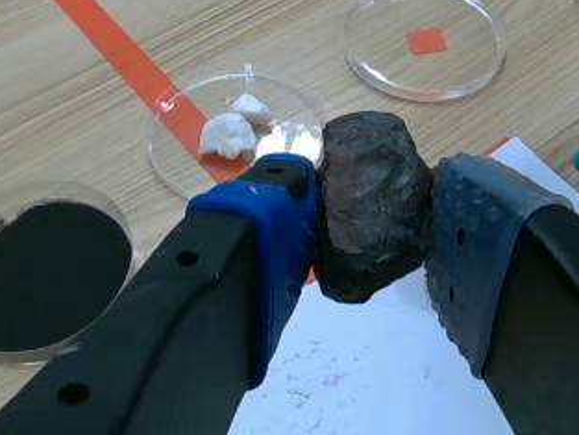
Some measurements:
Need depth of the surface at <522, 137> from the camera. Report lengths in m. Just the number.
0.370
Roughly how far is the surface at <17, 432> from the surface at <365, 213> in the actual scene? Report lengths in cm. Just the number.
8.1
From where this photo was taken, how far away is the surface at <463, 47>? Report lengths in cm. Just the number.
40.6
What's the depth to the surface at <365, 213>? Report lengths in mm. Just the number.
139
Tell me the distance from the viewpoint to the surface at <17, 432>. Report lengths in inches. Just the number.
2.9
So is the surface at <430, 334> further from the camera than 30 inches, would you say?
No
